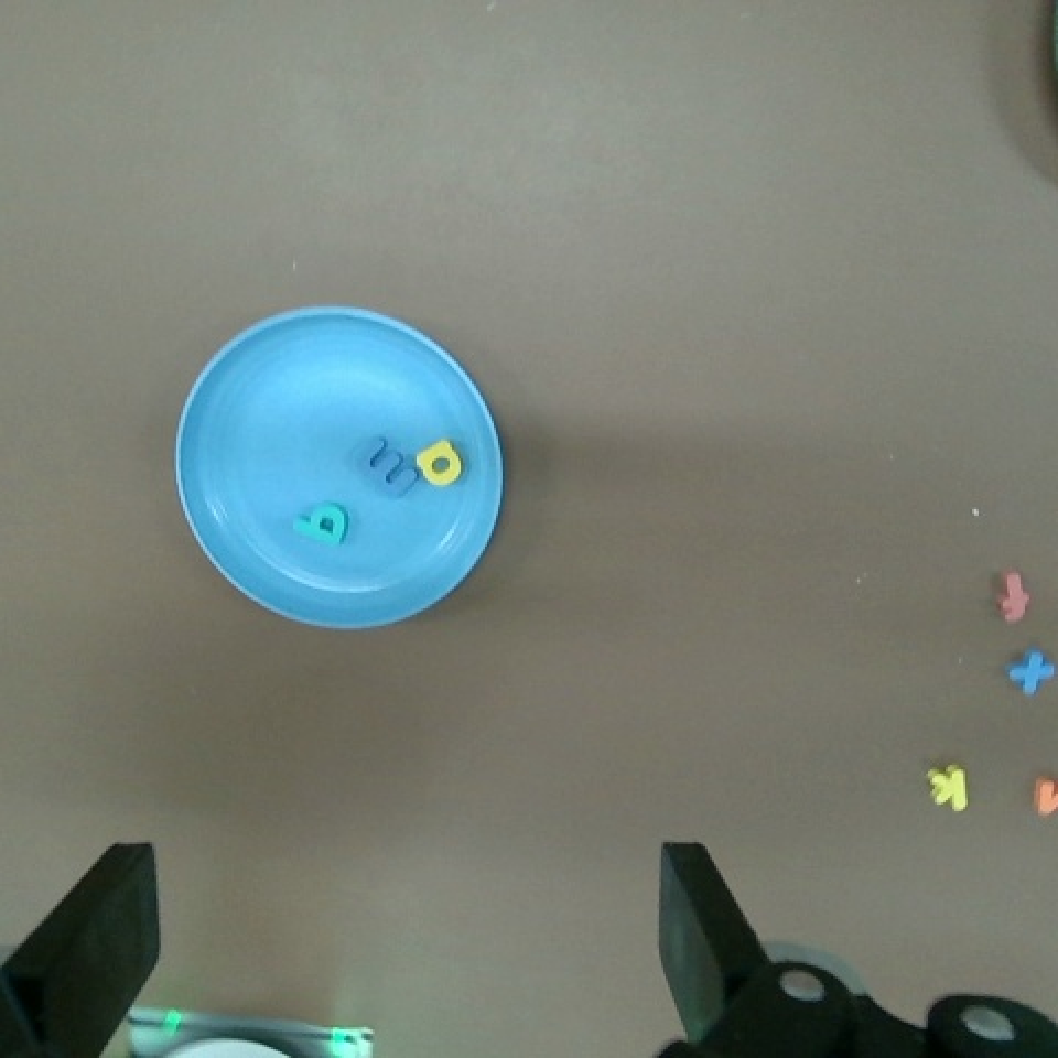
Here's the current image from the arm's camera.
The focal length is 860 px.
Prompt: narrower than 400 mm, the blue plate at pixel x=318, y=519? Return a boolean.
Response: True

